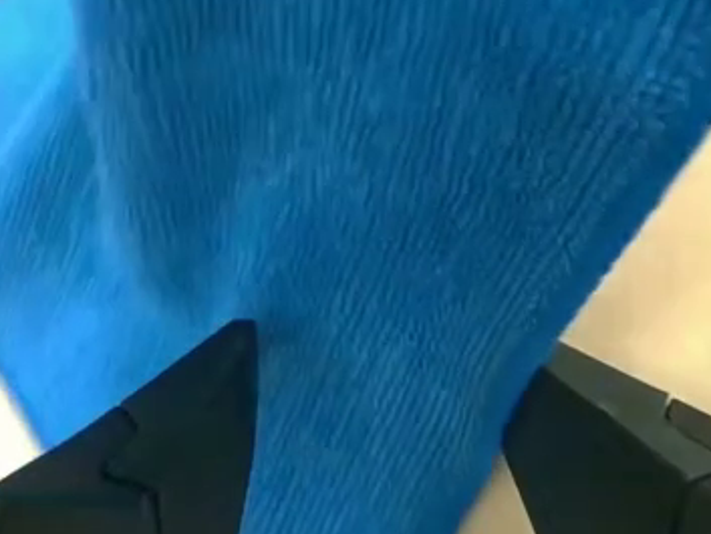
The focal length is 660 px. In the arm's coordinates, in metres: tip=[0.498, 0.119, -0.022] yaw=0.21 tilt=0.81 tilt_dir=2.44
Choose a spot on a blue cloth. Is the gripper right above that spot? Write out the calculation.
Blue cloth: pixel (333, 97)
Where the gripper would land: (390, 348)
Offset right in the image ≈ 0.007 m, after correcting for the viewing angle (in raw pixels, the point is left of the landing spot)
Offset up in the image ≈ 0.031 m
Image right, in the arm's axes = (cos(yaw), sin(yaw)) = (cos(0.21), sin(0.21)) = (0.978, 0.208)
Image up, in the arm's axes = (-sin(yaw), cos(yaw)) = (-0.208, 0.978)
Move = offset right × image right + offset up × image up = 0.007 × (0.978, 0.208) + 0.031 × (-0.208, 0.978) = (0.000, 0.032) m
New position = tip + move = (0.498, 0.119) + (0.000, 0.032) = (0.498, 0.151) m
Distance to move = √(0.000² + 0.032²) = 0.032 m
Lined up (within 0.02 m)? 0.032 ≥ 0.02, so no
